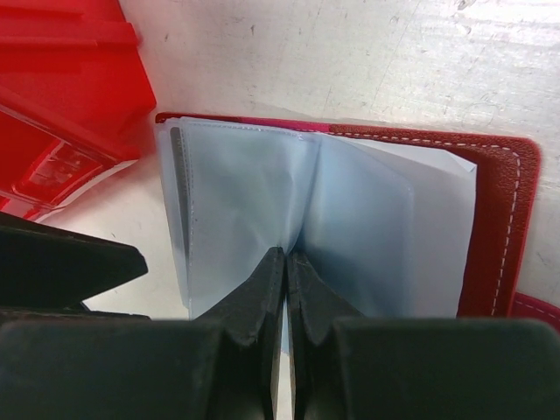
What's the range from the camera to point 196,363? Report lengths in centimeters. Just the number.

3.2

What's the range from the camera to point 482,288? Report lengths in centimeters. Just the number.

10.2

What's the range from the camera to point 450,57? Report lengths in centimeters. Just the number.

9.4

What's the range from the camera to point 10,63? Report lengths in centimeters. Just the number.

14.2

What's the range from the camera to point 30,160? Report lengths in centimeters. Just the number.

23.5

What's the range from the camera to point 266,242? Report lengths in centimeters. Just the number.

14.8

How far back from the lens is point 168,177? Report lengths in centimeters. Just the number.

17.4

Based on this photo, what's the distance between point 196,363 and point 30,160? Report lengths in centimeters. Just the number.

25.3

